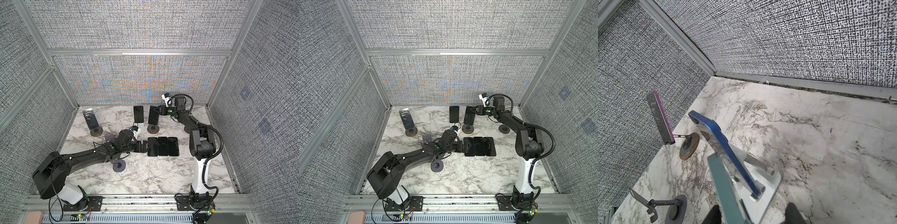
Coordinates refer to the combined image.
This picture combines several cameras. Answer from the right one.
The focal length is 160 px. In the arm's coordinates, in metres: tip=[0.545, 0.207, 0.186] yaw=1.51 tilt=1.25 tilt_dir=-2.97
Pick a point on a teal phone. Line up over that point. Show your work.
Teal phone: at (730, 202)
Spot straight below the gripper: (747, 213)
Offset right in the picture ≈ 0.008 m (measured parallel to the ground, though from here the point appears left of the landing spot)
Offset up in the picture ≈ -0.002 m
Picture right, in the arm's axes = (cos(yaw), sin(yaw)) = (cos(1.51), sin(1.51)) = (0.061, 0.998)
Picture up, in the arm's axes = (-sin(yaw), cos(yaw)) = (-0.998, 0.061)
Move = offset right × picture right + offset up × picture up = 0.008 × (0.061, 0.998) + (-0.002) × (-0.998, 0.061) = (0.002, 0.008) m
Target = tip + move = (0.545, 0.207) + (0.002, 0.008) = (0.547, 0.215) m
Distance to move = √(0.002² + 0.008²) = 0.008 m
Lined up before the move (within 0.02 m)? 0.008 < 0.02, so yes
